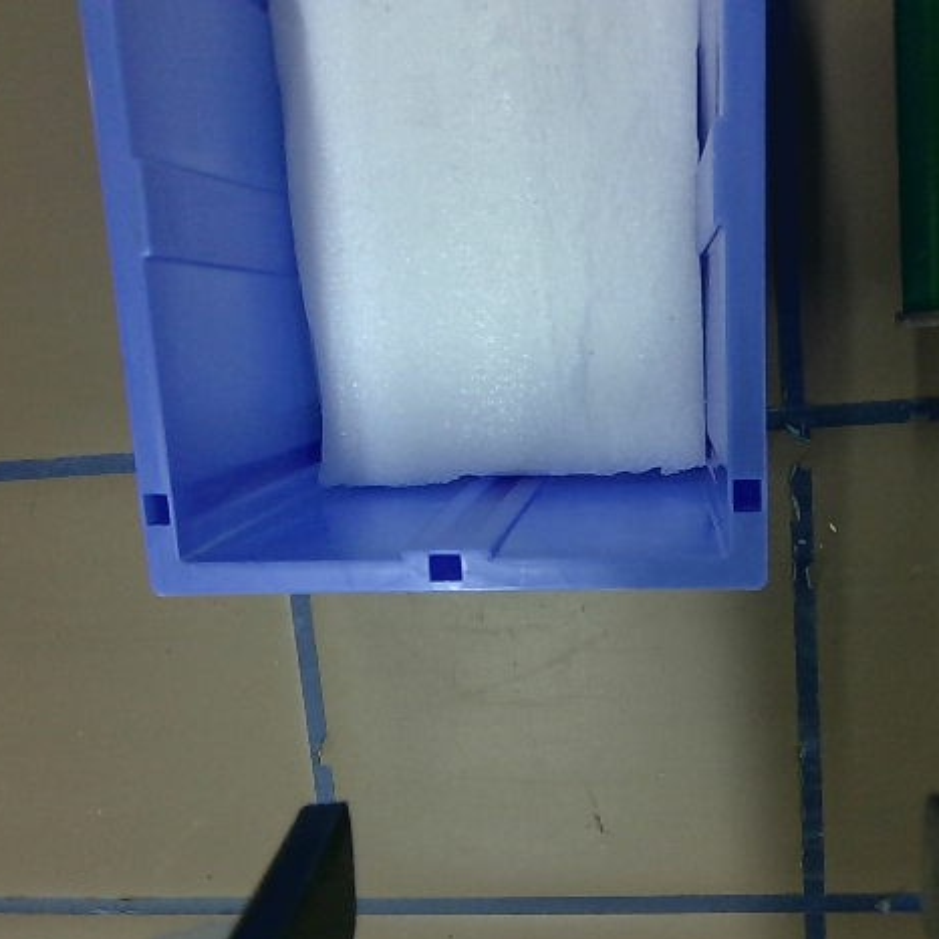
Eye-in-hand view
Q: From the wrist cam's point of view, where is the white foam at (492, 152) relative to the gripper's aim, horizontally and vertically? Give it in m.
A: 0.040 to the left, 0.166 up
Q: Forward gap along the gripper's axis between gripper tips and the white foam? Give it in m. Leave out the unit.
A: 0.234
